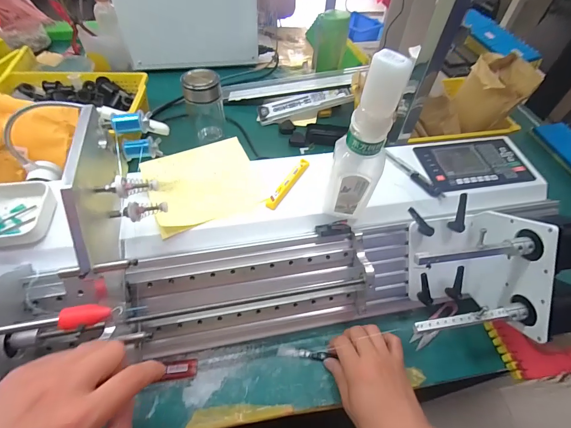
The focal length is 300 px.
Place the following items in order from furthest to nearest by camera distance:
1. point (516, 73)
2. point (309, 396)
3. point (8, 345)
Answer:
point (516, 73), point (309, 396), point (8, 345)

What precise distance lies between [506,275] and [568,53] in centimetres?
185.6

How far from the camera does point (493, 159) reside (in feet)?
1.594

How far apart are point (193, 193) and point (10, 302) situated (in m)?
0.237

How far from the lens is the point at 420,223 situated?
395 millimetres

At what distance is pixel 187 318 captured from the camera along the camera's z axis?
0.385 meters

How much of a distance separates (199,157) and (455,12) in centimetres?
37.8

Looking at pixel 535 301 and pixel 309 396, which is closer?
pixel 535 301

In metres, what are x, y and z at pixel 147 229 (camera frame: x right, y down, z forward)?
(-0.186, 0.021, 0.411)

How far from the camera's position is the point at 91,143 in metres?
0.318

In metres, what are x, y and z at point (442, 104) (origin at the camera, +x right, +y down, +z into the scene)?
(0.297, -0.207, 0.569)

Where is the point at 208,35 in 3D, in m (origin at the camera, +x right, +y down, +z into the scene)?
(-0.215, -0.500, 0.852)

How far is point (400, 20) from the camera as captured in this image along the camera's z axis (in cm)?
72.7

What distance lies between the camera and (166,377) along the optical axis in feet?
1.345

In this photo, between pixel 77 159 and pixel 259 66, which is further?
pixel 259 66

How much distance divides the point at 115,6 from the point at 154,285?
2.407ft

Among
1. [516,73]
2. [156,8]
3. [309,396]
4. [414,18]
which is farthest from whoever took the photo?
[156,8]

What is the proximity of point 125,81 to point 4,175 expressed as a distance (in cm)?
34.0

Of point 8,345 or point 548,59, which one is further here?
point 548,59

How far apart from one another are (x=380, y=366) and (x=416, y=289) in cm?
12.5

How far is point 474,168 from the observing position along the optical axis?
1.559ft

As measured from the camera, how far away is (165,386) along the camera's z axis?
40.7 cm

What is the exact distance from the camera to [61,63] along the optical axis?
2.855 feet
